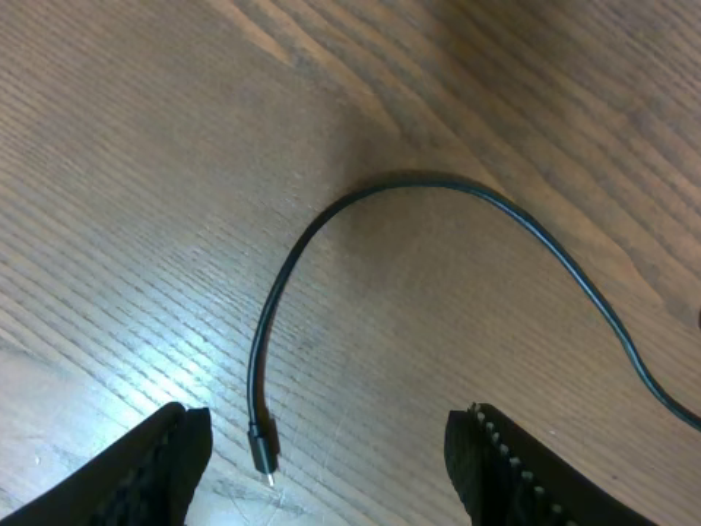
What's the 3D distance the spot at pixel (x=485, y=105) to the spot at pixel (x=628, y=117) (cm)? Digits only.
7
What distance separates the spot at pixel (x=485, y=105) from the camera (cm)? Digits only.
23
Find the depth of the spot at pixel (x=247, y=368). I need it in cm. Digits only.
23
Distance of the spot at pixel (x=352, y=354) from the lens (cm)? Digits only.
23
